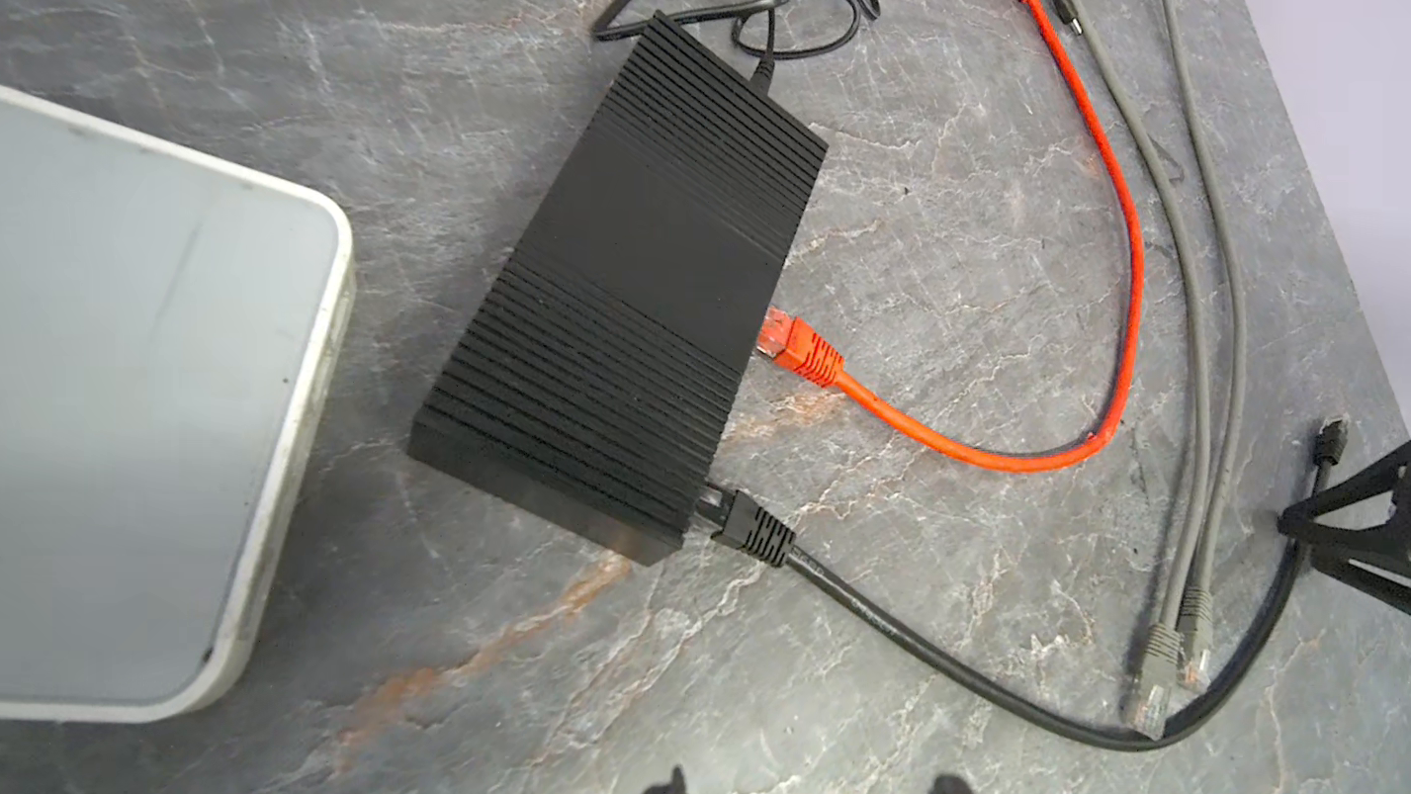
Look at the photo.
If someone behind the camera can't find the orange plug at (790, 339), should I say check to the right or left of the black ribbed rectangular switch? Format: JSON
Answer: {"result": "right"}
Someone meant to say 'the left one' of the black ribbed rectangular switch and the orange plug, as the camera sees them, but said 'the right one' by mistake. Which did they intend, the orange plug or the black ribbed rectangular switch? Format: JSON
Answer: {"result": "the black ribbed rectangular switch"}
